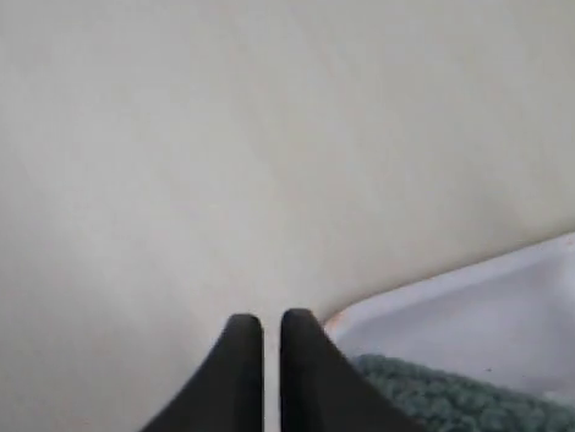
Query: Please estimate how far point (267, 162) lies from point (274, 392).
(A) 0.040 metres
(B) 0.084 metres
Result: (B)
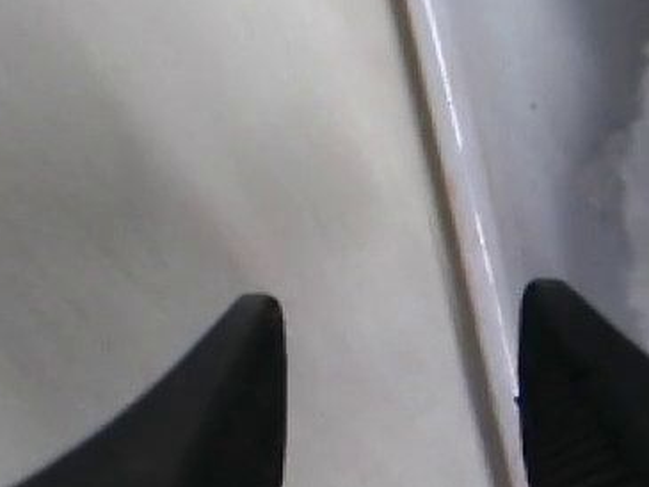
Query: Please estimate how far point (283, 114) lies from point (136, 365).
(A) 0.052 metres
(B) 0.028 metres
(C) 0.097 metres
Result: (A)
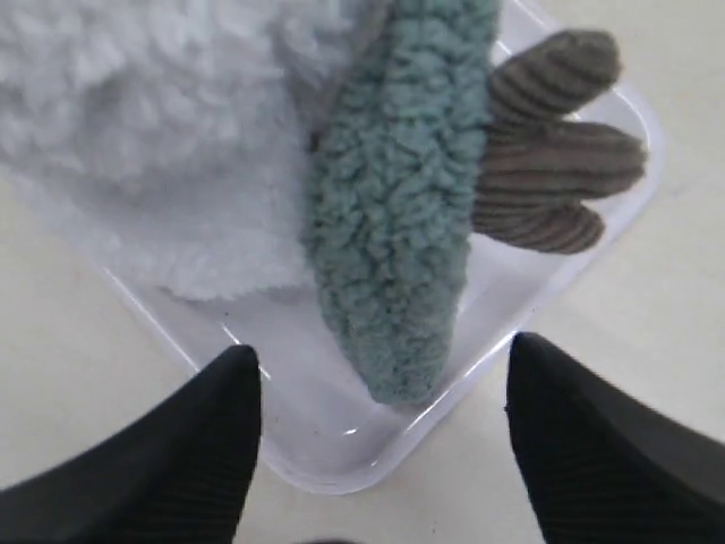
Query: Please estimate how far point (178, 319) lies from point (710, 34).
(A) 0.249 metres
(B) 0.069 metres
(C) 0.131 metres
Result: (A)
